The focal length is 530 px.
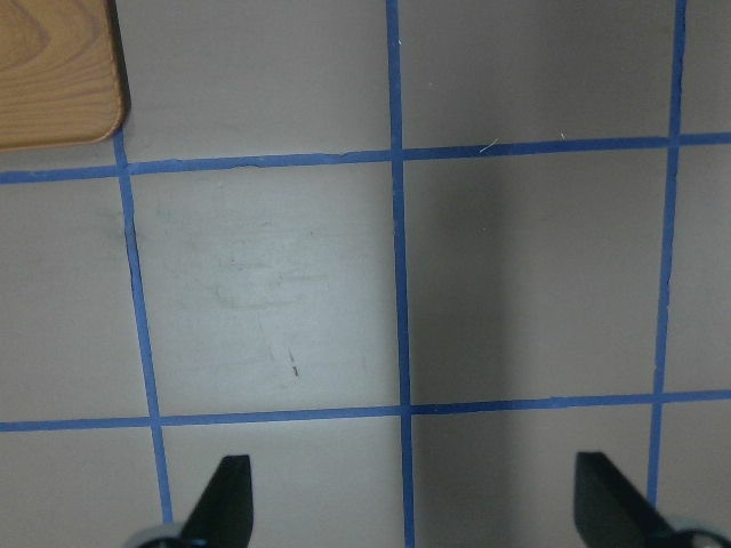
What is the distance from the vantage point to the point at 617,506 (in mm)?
120

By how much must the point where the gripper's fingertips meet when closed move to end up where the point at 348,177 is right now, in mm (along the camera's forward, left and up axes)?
(304, 31, 143)

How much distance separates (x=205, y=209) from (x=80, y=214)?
0.367 feet

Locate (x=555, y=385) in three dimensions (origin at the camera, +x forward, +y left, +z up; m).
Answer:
(0.501, -0.176, -0.107)

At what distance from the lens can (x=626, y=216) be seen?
47.1 centimetres

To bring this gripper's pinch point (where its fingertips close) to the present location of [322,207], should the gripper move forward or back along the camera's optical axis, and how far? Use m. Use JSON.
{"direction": "forward", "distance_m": 0.309}

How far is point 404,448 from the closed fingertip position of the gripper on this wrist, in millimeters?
371

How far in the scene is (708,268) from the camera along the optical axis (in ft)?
1.575

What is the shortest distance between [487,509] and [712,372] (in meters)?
0.253

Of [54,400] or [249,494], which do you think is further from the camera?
[54,400]

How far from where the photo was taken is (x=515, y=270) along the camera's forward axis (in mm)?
480

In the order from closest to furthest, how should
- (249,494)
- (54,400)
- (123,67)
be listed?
(249,494) → (123,67) → (54,400)

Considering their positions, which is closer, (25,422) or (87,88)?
(87,88)

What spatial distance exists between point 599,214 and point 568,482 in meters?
0.264

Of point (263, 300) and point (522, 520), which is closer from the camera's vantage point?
point (263, 300)

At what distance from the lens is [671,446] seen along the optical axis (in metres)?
0.513

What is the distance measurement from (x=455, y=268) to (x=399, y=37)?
0.205m

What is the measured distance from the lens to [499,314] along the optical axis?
0.488m

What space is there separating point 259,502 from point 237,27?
17.40 inches

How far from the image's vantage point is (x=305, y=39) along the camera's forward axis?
17.44 inches

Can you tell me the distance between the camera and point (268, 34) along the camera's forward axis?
44.2 centimetres

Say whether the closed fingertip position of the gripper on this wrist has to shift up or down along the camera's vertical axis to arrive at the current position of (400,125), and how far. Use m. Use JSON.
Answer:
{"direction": "up", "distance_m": 0.186}

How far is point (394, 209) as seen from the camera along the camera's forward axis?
0.470 meters

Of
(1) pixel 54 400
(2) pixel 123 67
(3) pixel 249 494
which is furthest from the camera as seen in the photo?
(1) pixel 54 400

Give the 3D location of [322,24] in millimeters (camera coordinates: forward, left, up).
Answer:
(441, 40, 208)

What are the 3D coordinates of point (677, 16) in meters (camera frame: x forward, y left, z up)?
(0.439, -0.257, 0.215)

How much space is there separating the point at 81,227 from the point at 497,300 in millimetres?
382
